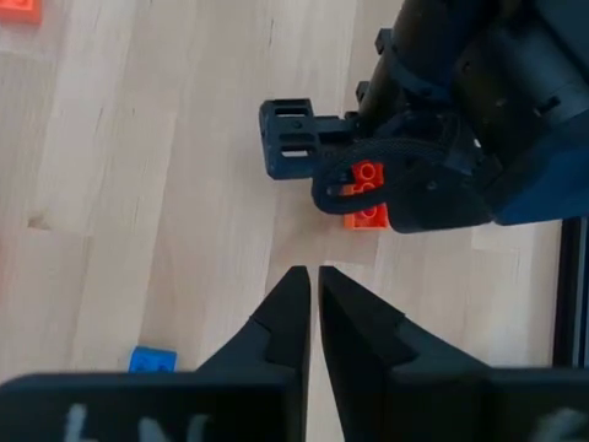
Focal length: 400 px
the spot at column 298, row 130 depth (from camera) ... 0.251 metres
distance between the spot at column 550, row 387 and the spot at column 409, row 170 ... 0.200 metres
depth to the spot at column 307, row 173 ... 0.252 metres
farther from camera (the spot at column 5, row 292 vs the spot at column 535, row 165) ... the spot at column 5, row 292
